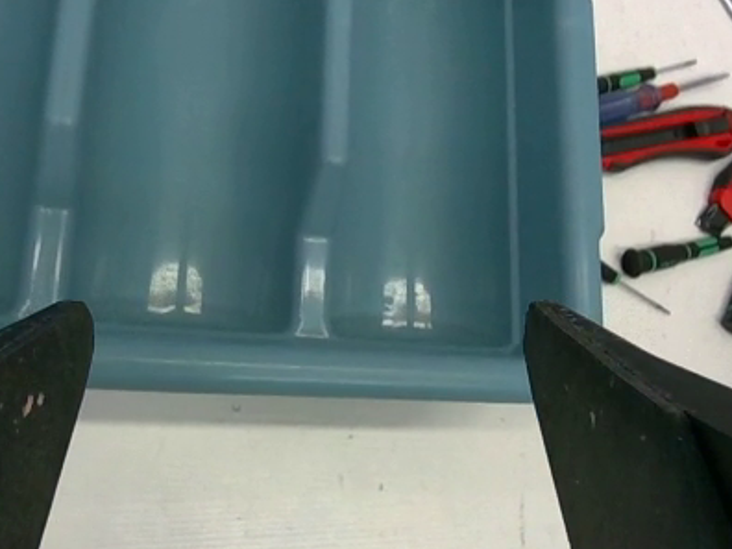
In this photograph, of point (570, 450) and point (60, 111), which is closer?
point (570, 450)

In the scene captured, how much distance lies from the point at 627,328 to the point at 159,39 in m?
0.33

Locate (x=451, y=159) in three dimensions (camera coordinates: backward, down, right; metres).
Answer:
(-0.416, -0.066, 0.049)

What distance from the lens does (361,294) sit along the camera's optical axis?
1.257ft

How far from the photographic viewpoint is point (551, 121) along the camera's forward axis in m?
0.37

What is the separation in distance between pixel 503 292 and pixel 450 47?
155 mm

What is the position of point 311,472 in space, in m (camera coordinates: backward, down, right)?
(-0.381, 0.103, -0.029)

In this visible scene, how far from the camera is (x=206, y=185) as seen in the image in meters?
0.37

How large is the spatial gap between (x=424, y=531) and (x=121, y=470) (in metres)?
0.17

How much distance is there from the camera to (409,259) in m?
0.40

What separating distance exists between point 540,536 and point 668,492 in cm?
36.3

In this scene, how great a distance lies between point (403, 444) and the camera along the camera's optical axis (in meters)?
0.40

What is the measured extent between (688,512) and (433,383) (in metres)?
0.23

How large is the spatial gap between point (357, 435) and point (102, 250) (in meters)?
0.16

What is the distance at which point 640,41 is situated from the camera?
1.700ft

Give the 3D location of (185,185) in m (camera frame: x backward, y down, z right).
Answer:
(-0.365, -0.046, -0.093)

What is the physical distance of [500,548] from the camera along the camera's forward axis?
41.5 cm

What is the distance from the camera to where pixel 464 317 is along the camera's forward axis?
1.324 ft

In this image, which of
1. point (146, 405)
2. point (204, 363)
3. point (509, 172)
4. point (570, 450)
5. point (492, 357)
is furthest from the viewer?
point (509, 172)

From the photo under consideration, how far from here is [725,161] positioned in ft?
1.74

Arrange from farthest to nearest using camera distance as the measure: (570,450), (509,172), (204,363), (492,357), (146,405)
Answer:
(509,172) > (146,405) > (492,357) > (204,363) > (570,450)

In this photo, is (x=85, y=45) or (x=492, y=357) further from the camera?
(x=492, y=357)

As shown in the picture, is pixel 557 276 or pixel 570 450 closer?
pixel 570 450
